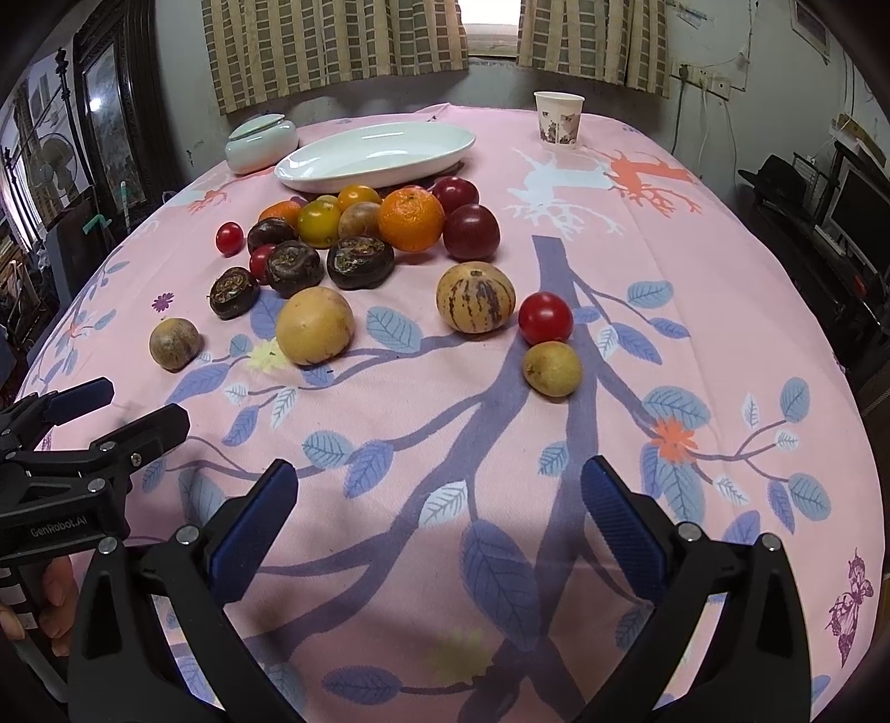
[INFO] the striped melon-like fruit at <474, 295> span across (cm): 4.1
[INFO] est. distance the white jar at <257, 144> to the small tan fruit at <551, 365> (cm): 57.9
[INFO] which farther the red tomato at <545, 317> vs the white jar: white jar
